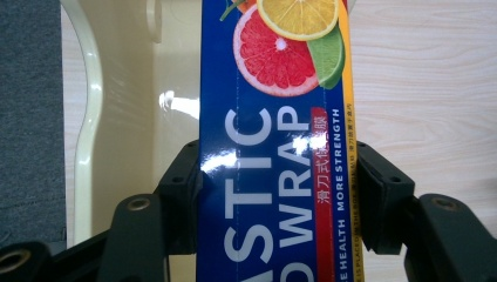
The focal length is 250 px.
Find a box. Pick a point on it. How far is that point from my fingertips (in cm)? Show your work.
Where the fingertips would meet: pixel (271, 155), depth: about 11.2 cm
Box: pixel (278, 213), depth: about 8.0 cm
Forward = object depth - fingertip depth = 8.0 - 11.2 = -3.2 cm
Right of the fingertips: about -0.1 cm
Down from the fingertips: about 1.6 cm
Straight-line distance = sqrt(forward^2 + right^2 + down^2) = sqrt((-3.2)^2 + (-0.1)^2 + 1.6^2) = 3.6 cm
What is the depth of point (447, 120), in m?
0.383
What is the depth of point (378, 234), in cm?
7.5
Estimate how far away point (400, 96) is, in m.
0.368
